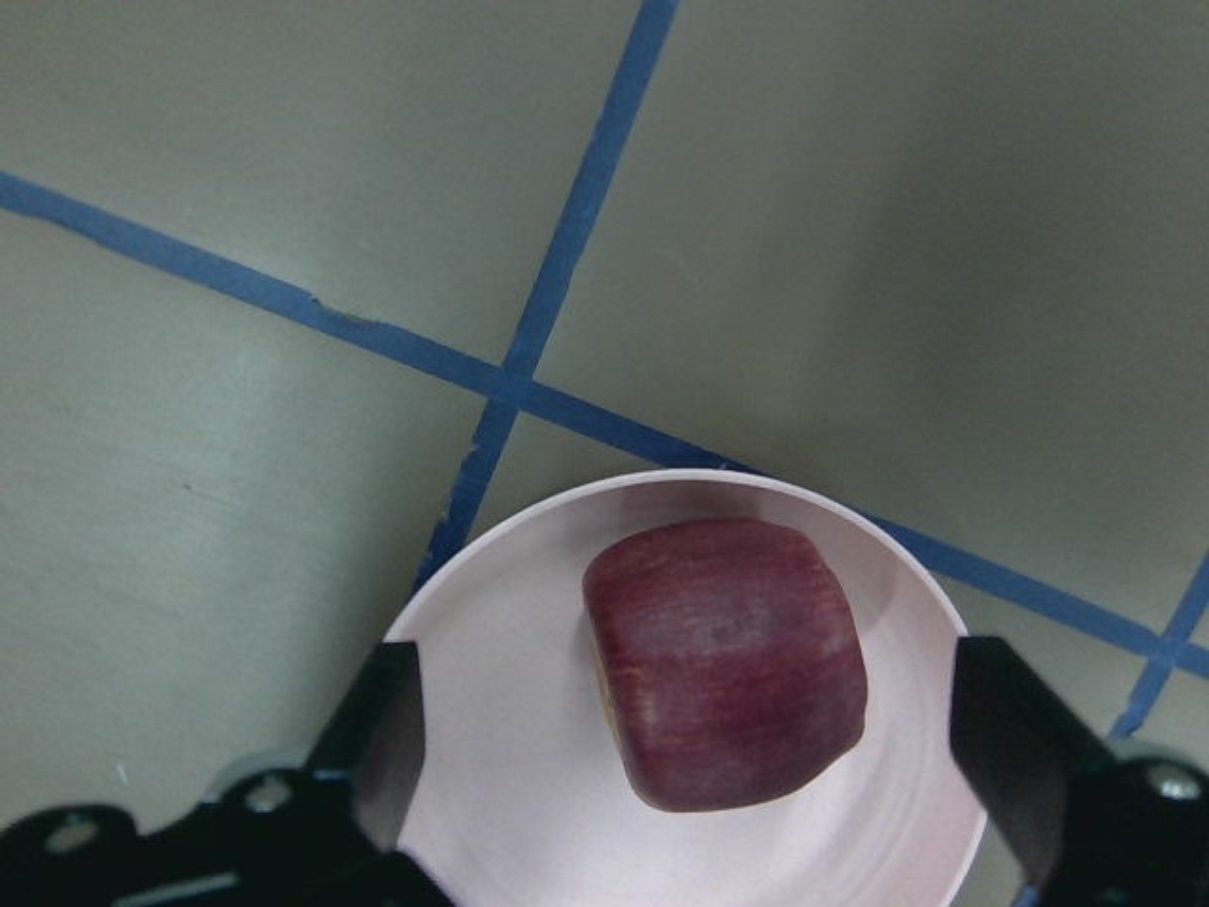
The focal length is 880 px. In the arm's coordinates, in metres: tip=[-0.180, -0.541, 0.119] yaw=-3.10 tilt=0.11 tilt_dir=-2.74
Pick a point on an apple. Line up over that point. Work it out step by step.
Apple: at (726, 660)
Where the gripper would land: (644, 562)
Gap right in the picture ≈ 0.016 m
Gap up in the picture ≈ -0.019 m
Picture right, in the arm's axes = (cos(yaw), sin(yaw)) = (cos(-3.10), sin(-3.10)) = (-0.999, -0.042)
Picture up, in the arm's axes = (-sin(yaw), cos(yaw)) = (0.042, -0.999)
Move = gap right × picture right + gap up × picture up = 0.016 × (-0.999, -0.042) + (-0.019) × (0.042, -0.999) = (-0.017, 0.018) m
New position = tip + move = (-0.180, -0.541) + (-0.017, 0.018) = (-0.197, -0.523) m
Length of the move = √((-0.017)² + 0.018²) = 0.025 m
Lined up before moving (within 0.02 m)? 0.025 ≥ 0.02, so no
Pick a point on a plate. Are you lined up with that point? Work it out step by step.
Plate: at (490, 758)
Where the gripper would land: (644, 562)
Gap right in the picture ≈ -0.045 m
Gap up in the picture ≈ -0.076 m
Picture right, in the arm's axes = (cos(yaw), sin(yaw)) = (cos(-3.10), sin(-3.10)) = (-0.999, -0.042)
Picture up, in the arm's axes = (-sin(yaw), cos(yaw)) = (0.042, -0.999)
Move = gap right × picture right + gap up × picture up = -0.045 × (-0.999, -0.042) + (-0.076) × (0.042, -0.999) = (0.042, 0.078) m
New position = tip + move = (-0.180, -0.541) + (0.042, 0.078) = (-0.138, -0.463) m
Length of the move = √(0.042² + 0.078²) = 0.089 m
Lined up (within 0.02 m)? 0.089 ≥ 0.02, so no
